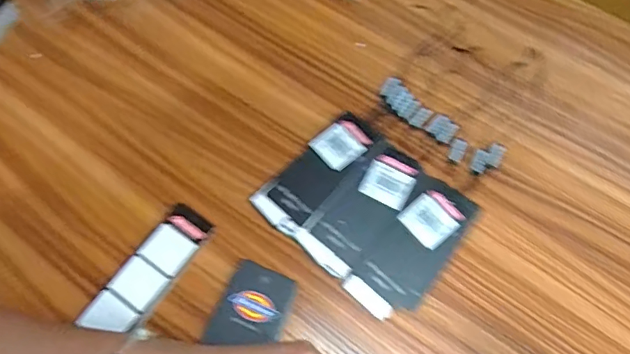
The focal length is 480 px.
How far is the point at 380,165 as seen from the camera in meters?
0.42

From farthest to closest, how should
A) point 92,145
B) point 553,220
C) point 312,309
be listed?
1. point 92,145
2. point 553,220
3. point 312,309

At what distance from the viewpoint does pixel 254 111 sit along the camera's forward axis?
0.47 m

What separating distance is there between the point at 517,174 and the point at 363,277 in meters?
0.17

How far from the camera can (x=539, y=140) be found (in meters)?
0.45

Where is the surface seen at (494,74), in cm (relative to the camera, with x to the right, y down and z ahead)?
(17.8, -10.2, 47.6)

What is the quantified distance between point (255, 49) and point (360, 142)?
154 mm

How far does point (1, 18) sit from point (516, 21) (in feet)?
1.74

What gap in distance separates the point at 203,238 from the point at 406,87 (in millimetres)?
238

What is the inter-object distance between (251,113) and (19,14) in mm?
271

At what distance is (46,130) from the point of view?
0.46 m

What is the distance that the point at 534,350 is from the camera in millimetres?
371

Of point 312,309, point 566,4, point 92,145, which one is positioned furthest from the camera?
point 566,4

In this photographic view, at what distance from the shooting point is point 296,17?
50.2 cm

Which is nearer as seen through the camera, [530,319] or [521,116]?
[530,319]

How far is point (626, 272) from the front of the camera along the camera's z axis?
1.305 feet

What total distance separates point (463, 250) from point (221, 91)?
0.885 feet

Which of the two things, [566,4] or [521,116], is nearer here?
[521,116]

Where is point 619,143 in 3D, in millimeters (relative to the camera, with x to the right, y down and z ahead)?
(286, -31, 450)

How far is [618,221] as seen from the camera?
42.6 centimetres

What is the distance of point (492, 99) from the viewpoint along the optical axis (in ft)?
1.52

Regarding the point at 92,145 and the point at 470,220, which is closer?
the point at 470,220

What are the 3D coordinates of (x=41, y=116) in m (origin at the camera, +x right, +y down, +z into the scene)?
(-0.265, -0.059, 0.468)
